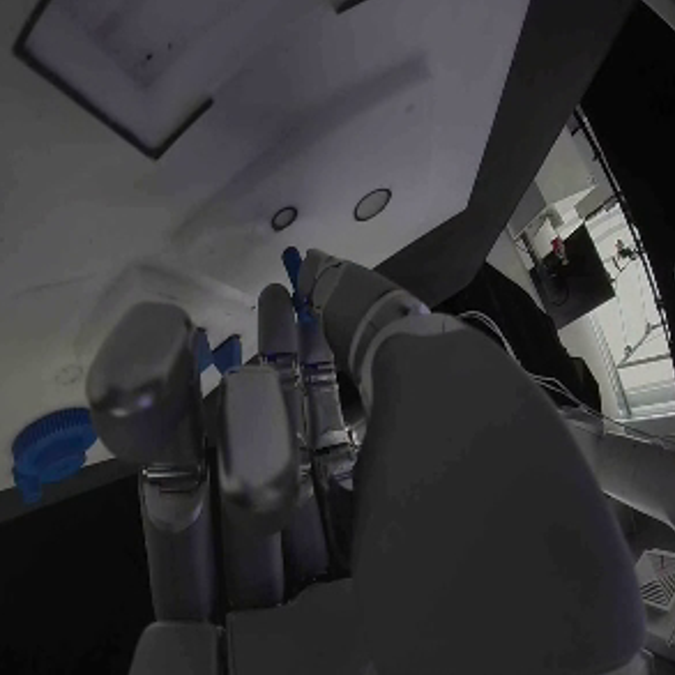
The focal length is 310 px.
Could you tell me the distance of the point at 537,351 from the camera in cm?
123.7

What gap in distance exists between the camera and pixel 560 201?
116.4 centimetres

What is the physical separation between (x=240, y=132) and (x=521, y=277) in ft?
5.422

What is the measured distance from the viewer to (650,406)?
2.197 metres

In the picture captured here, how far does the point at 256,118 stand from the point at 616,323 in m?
3.542

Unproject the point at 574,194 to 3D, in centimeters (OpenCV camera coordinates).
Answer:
(110.6, -59.7, 117.6)

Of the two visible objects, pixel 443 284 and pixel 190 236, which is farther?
pixel 443 284

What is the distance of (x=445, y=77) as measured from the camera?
0.104 metres

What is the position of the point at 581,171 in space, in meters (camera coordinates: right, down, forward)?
(1.161, -0.708, 1.169)

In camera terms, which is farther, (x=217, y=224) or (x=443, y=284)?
(x=443, y=284)

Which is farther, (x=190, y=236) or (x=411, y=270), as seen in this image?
(x=411, y=270)

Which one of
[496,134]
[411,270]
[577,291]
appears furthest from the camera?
[577,291]

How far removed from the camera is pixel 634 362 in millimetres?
2254

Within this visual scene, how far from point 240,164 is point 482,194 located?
0.206 metres

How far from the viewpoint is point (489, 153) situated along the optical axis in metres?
0.176

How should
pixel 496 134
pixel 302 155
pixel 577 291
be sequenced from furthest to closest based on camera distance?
pixel 577 291
pixel 496 134
pixel 302 155

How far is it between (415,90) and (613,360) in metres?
3.664

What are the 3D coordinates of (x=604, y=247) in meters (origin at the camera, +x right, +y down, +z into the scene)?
(2.394, -0.759, 2.156)

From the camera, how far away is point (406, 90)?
10.0 cm

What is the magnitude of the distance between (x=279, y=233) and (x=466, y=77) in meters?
0.097

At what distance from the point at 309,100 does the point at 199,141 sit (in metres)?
0.035

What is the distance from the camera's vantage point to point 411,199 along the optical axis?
6.97 inches

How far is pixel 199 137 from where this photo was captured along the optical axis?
0.277ft
